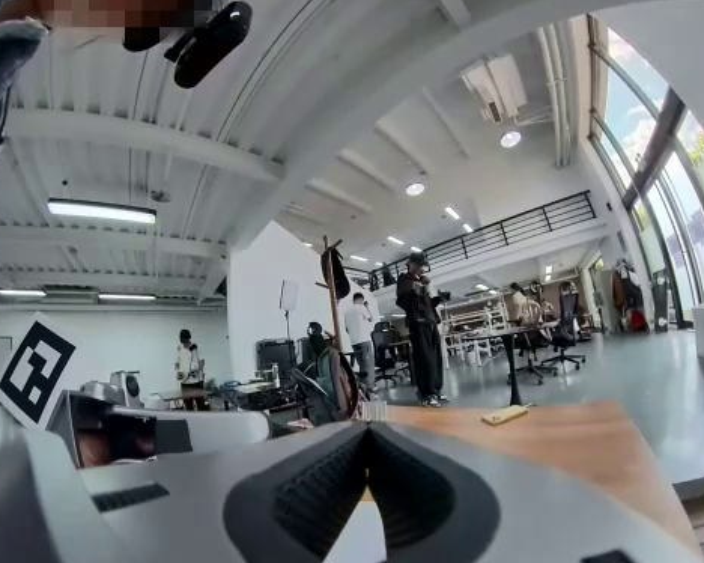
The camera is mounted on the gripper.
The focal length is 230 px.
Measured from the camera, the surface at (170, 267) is 3.64m away.
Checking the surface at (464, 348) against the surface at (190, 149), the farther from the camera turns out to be the surface at (464, 348).
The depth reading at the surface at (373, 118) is 1.52m.
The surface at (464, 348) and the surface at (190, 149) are 5.54m apart.
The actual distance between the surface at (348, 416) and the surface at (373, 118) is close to 1.91m.
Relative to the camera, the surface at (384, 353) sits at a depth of 3.75m.
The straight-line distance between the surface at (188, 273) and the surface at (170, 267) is 0.42m.
